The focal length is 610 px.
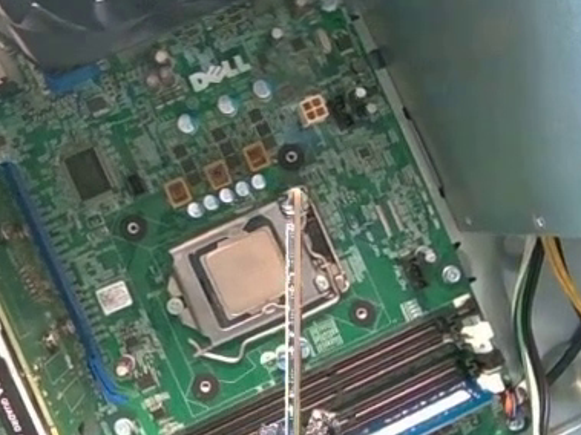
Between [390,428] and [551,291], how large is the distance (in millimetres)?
105

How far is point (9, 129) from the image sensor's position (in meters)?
0.254

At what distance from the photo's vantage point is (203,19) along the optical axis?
264 mm

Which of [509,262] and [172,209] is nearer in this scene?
[172,209]

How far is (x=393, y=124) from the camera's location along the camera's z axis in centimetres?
27.4

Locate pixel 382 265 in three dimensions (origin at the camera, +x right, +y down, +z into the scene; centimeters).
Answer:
(4.0, 2.1, 27.3)

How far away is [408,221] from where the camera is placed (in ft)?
0.900

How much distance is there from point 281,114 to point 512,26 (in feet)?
0.374

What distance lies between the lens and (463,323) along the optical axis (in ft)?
0.903

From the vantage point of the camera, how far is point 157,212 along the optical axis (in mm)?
261

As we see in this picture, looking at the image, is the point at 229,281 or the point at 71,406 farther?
the point at 229,281

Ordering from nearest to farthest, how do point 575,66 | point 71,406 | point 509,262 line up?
1. point 575,66
2. point 71,406
3. point 509,262

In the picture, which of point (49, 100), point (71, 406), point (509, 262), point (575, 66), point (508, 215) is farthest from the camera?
point (509, 262)

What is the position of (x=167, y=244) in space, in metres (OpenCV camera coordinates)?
(-0.053, 0.012, 0.261)

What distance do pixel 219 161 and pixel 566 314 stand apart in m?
0.179

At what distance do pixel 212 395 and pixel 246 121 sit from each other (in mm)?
120

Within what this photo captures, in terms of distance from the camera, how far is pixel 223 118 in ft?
0.867

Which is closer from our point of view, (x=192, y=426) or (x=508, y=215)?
(x=508, y=215)

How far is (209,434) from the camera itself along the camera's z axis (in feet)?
0.845

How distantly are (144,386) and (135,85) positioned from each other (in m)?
0.130

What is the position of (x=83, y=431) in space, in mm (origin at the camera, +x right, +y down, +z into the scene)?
(-75, 78, 216)

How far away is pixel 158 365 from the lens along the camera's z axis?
0.260m

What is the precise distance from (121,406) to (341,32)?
0.623ft
